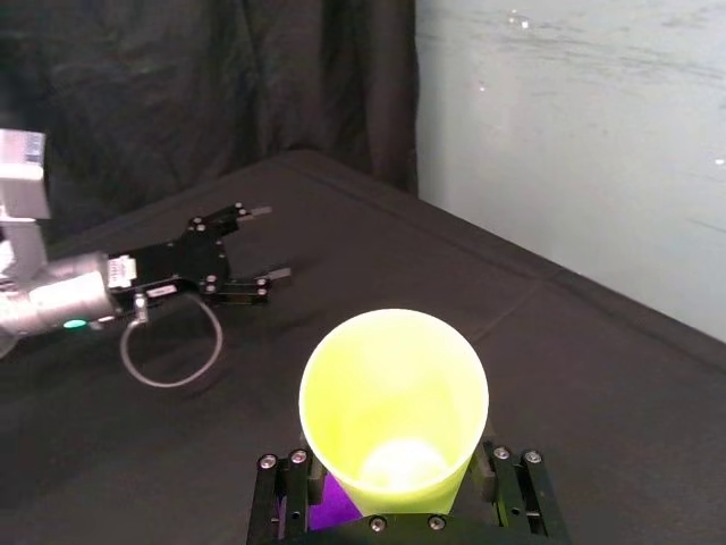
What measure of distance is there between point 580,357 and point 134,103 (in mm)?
712

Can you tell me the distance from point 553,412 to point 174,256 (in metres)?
0.350

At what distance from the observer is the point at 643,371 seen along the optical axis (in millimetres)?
389

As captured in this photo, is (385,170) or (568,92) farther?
(385,170)

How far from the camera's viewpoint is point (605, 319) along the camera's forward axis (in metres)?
0.441

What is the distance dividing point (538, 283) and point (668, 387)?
16.3 cm

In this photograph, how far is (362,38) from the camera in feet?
2.464

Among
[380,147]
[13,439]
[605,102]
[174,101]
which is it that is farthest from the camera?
[380,147]

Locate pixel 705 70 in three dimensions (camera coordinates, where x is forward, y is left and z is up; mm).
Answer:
(536, -409, 253)

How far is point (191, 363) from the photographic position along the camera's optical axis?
466 millimetres

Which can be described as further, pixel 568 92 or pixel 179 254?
pixel 568 92

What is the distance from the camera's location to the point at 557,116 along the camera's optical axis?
0.722m

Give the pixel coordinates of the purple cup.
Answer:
(329, 508)

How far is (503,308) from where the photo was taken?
0.472 meters

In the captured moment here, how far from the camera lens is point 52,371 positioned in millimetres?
481

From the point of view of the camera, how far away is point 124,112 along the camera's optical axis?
2.251 feet

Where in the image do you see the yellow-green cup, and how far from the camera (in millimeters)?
(394, 399), 181 millimeters

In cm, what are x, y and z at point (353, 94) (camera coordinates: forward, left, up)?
(81.8, 2.6, 34.0)

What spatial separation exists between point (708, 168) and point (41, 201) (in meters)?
0.725
